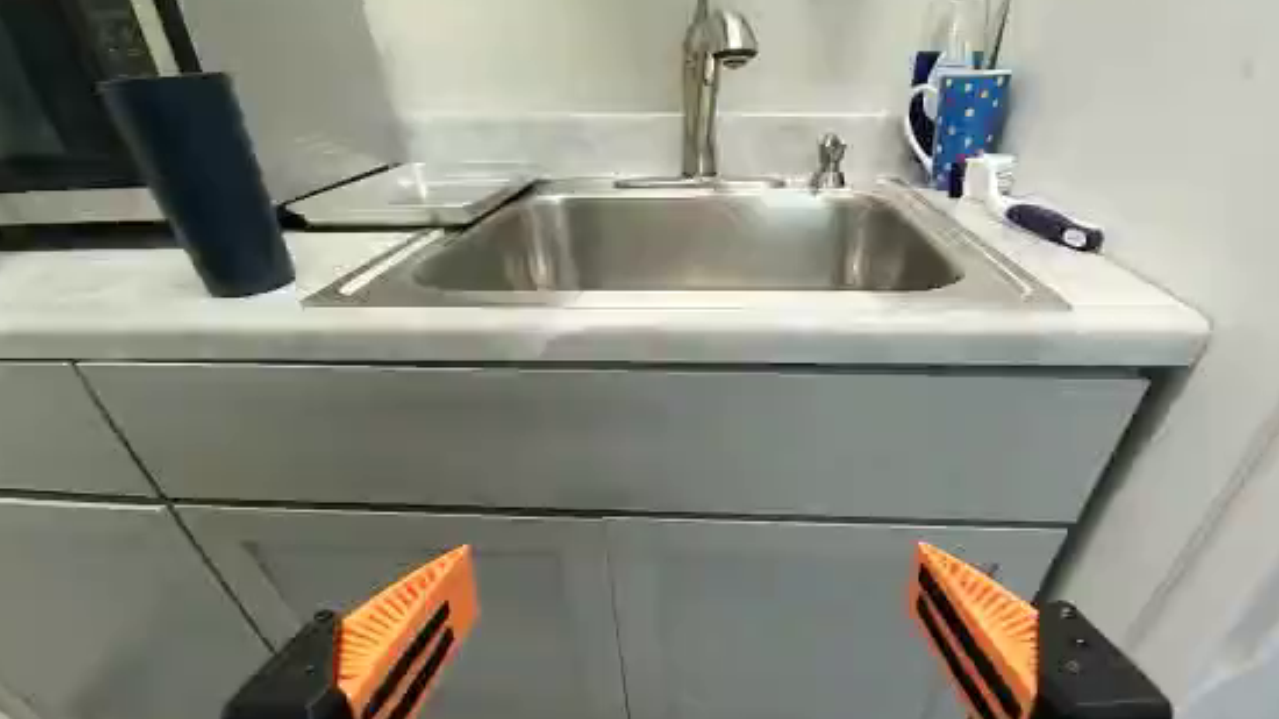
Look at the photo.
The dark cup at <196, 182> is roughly 3 inches across.
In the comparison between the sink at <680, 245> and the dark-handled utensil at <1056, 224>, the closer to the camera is the dark-handled utensil.
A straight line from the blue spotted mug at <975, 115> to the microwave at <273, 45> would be 32 inches long.
